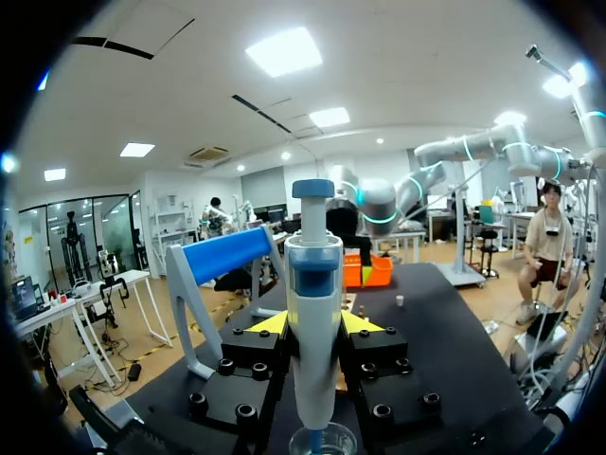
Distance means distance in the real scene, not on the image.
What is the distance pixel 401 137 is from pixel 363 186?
4465mm

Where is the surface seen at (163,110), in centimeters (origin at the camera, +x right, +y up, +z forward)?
(-187.3, 159.0, 160.2)

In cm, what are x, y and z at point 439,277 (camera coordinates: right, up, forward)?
(49.3, -15.5, 66.0)

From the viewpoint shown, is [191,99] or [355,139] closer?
[191,99]

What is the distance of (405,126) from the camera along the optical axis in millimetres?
3301

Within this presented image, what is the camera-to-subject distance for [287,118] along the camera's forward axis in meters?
2.927

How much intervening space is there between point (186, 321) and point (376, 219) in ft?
1.715

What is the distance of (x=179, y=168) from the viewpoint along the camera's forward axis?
13.082ft

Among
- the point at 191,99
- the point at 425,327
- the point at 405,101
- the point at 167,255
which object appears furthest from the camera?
the point at 405,101

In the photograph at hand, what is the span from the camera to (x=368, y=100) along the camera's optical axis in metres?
2.470

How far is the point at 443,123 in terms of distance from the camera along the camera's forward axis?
3.010m

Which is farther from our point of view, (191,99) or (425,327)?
(191,99)

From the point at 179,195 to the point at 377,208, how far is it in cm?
523.1

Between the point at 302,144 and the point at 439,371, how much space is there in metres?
4.500

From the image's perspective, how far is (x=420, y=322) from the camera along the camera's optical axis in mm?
420

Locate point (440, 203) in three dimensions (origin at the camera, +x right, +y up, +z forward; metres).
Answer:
(3.490, 0.929, 4.649)

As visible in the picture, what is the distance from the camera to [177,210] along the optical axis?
4.032m

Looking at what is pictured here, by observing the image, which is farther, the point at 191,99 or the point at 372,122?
the point at 372,122

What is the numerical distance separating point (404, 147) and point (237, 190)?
212.72 inches

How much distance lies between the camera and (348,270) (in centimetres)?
71.2

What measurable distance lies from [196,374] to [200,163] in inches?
199.93

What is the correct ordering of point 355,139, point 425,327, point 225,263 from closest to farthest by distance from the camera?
point 225,263 < point 425,327 < point 355,139

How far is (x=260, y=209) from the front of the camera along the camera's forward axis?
20.640ft
